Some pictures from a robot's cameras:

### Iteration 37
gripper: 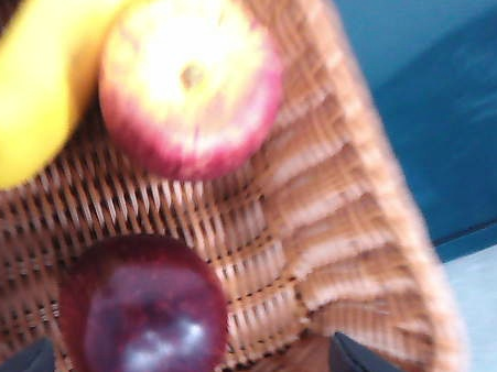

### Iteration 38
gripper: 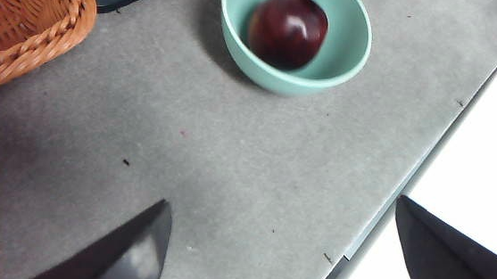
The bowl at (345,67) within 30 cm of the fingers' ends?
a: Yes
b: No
a
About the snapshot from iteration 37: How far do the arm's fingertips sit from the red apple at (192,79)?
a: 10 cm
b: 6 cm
a
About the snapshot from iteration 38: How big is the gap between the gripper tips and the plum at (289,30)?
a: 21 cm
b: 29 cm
a
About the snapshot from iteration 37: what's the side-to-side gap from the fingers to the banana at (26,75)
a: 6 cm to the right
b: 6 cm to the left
b
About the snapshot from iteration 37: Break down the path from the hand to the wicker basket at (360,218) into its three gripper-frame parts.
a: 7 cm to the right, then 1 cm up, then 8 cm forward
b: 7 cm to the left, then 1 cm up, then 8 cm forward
a
